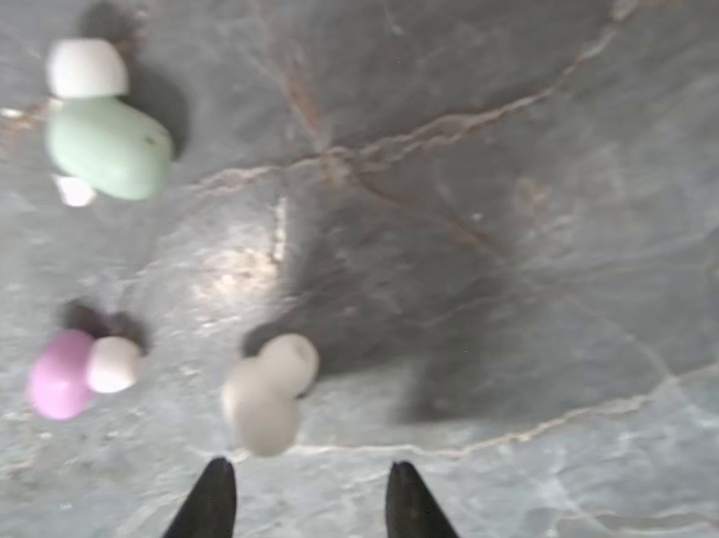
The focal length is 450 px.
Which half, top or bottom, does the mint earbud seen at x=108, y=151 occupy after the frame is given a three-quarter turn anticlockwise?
Top
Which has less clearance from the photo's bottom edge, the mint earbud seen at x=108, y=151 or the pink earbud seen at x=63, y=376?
The pink earbud
